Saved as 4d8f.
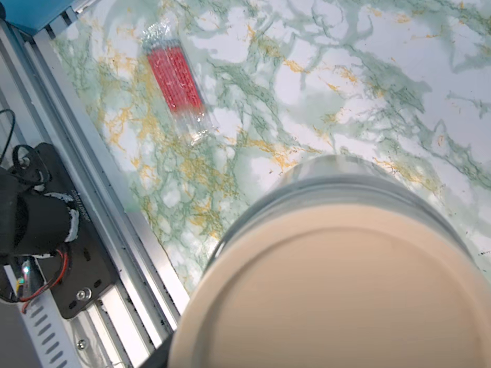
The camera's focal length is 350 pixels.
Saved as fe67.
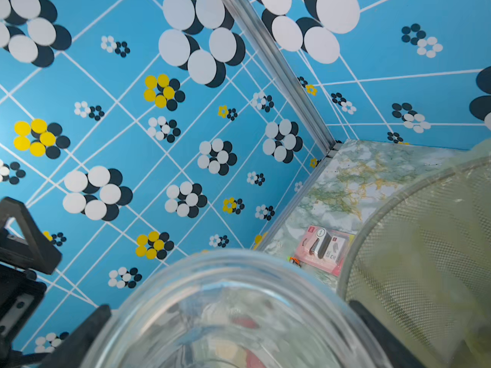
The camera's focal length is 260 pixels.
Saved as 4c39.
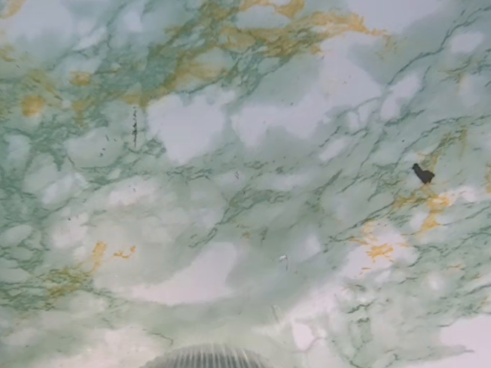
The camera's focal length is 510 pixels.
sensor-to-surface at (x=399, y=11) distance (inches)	12.7
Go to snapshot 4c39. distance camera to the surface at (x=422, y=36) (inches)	12.5
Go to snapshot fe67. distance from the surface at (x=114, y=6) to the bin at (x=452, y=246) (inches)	28.1
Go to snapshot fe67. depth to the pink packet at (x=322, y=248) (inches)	24.2
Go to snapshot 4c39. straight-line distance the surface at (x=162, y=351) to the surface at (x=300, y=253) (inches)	3.7
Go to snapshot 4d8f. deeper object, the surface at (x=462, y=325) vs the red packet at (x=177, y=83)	red packet at (x=177, y=83)
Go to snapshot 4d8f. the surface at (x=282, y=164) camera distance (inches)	16.0
